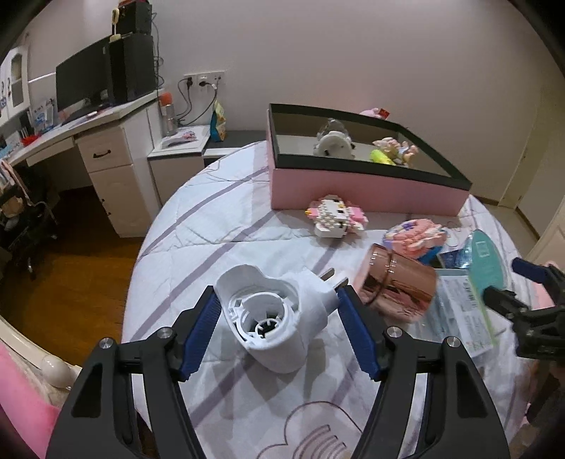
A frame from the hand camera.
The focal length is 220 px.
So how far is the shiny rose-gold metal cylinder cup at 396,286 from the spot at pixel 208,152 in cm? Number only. 105
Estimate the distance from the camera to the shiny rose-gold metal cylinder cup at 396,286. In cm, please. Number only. 12
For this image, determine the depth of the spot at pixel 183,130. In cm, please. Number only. 110
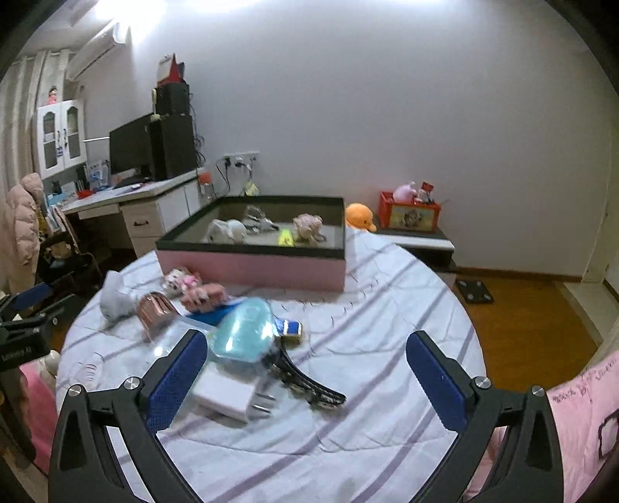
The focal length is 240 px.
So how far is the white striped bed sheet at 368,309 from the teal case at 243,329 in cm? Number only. 14
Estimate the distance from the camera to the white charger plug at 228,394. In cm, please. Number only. 16
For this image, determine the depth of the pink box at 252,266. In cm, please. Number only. 30
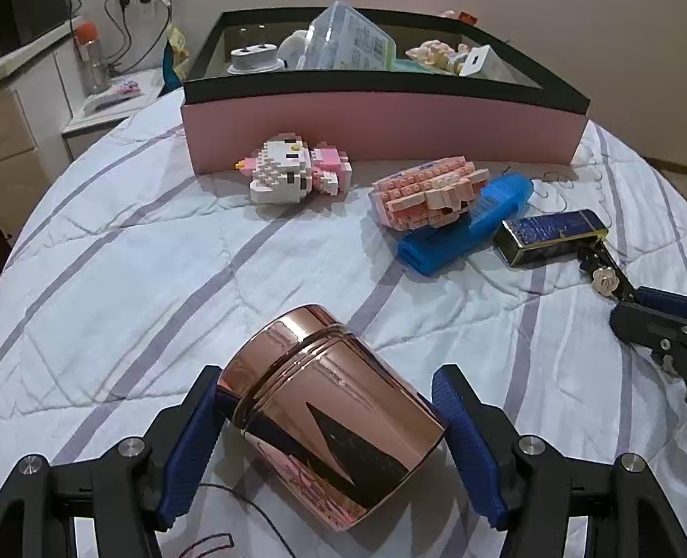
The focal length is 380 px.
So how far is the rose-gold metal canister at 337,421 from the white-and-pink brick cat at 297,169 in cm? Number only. 13
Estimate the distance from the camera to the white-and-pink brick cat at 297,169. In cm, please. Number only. 17
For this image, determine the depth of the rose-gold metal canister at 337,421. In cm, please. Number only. 8
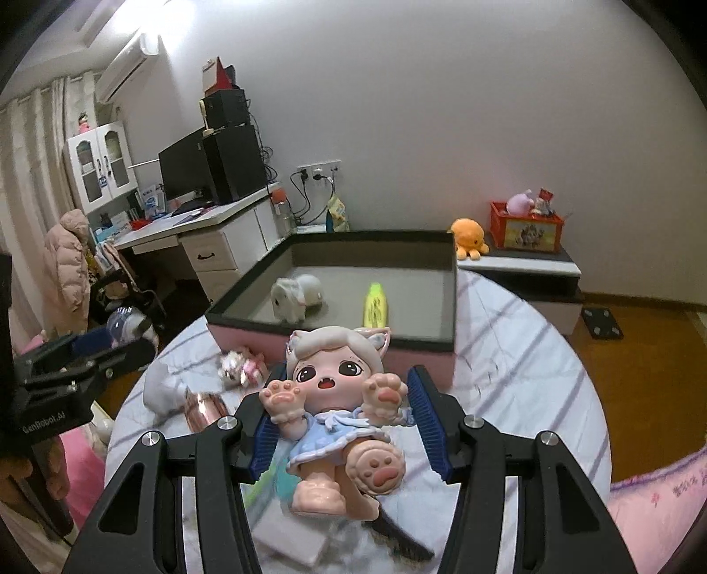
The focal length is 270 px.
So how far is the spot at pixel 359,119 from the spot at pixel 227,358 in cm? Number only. 123
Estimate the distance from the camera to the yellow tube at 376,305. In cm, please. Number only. 32
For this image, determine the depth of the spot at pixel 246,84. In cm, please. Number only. 105
